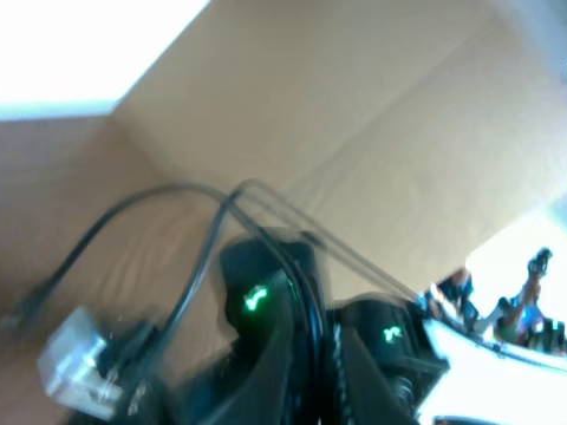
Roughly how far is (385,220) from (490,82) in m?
0.366

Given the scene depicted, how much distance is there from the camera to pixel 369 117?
0.823 metres

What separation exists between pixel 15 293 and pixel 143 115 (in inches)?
22.05

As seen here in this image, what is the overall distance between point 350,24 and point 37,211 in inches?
25.71

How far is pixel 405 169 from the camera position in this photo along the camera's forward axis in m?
0.838

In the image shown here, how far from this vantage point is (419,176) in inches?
32.91

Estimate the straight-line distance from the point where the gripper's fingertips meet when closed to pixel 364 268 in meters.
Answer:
0.853

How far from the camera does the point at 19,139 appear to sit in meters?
0.625

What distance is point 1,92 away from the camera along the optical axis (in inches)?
24.38

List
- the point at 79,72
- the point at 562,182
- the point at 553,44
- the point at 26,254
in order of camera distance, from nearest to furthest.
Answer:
the point at 26,254, the point at 79,72, the point at 562,182, the point at 553,44

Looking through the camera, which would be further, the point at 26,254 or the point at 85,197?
the point at 85,197

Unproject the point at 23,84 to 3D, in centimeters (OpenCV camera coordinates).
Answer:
(-40.8, -20.2, 63.8)

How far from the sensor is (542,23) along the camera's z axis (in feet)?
8.538

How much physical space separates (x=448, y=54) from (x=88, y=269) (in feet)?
2.485

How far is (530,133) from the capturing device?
2.506 feet

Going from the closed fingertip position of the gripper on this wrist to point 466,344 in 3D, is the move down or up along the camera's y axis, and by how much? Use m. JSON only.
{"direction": "down", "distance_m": 0.068}

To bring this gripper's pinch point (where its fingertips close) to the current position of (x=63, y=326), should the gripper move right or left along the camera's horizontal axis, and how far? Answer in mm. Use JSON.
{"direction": "left", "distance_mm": 274}

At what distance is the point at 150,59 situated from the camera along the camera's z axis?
86.8 cm

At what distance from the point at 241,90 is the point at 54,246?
49.8 cm

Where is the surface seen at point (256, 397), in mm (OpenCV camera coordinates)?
(-4, 30, 62)

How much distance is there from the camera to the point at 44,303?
48.9cm

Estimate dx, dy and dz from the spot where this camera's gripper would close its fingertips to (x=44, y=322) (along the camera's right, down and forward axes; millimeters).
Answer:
(-288, 96, 380)

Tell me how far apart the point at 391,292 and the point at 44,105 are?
32.15 inches

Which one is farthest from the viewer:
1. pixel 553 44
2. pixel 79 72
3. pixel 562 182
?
pixel 553 44

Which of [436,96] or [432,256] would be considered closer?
[436,96]

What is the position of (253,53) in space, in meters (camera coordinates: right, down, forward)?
(-0.063, -0.343, 0.837)
